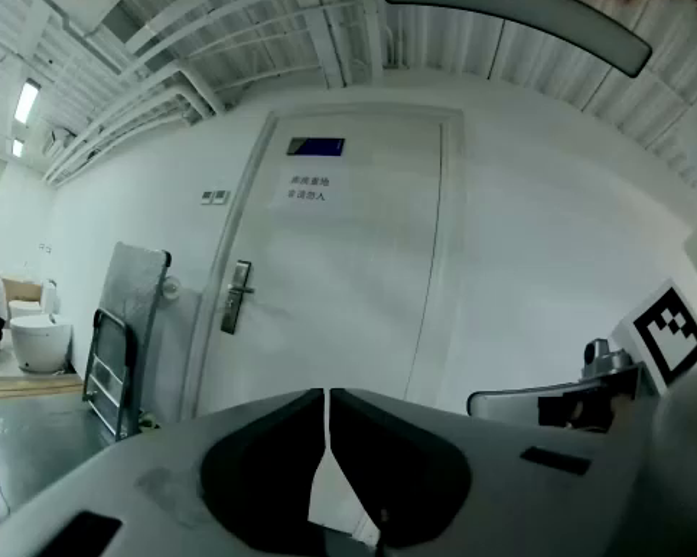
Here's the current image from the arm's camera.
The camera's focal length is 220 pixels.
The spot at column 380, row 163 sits 90.1 cm from the camera.
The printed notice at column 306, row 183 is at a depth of 92.5 cm.
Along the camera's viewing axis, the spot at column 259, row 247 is 90.1 cm out.
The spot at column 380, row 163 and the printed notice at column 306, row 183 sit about 33.8 cm from each other.
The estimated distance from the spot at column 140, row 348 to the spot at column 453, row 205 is 149.9 cm.
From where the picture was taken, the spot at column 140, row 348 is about 70.6 cm away.
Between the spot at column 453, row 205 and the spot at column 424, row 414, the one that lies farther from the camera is the spot at column 453, row 205.
